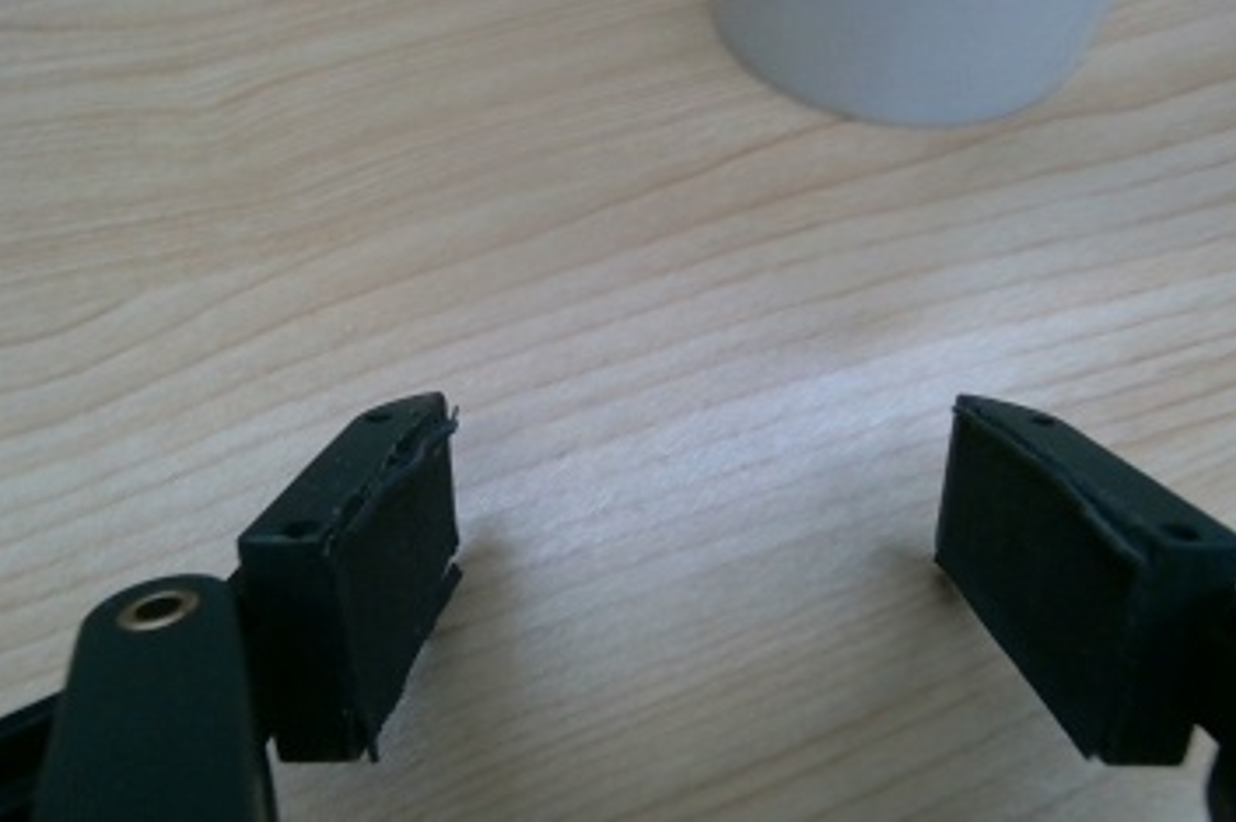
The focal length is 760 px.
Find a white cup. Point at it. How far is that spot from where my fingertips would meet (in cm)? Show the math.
Where the fingertips would meet: at (688, 453), depth ≈ 11.4 cm
White cup: at (908, 54), depth ≈ 14.2 cm
Ahead = object depth - fingertip depth = 14.2 - 11.4 = 2.8 cm
Right of the fingertips ≈ 4.4 cm
Down from the fingertips ≈ -7.3 cm
Distance = √(ahead² + right² + down²) = √(2.8² + 4.4² + (-7.3)²) = 9.0 cm
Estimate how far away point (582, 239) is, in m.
0.14
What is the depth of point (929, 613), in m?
0.11
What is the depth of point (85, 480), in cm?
11.8
